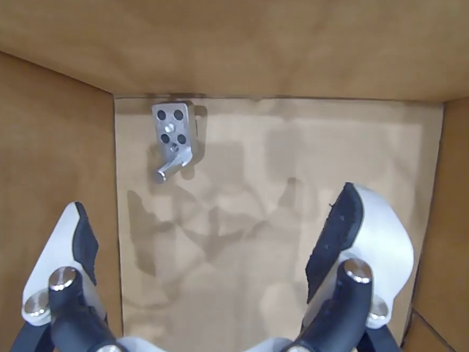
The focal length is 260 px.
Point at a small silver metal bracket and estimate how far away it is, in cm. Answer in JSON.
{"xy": [173, 119], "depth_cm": 15.6}
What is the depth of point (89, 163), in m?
0.155
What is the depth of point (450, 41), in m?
0.068
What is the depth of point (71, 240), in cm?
9.4
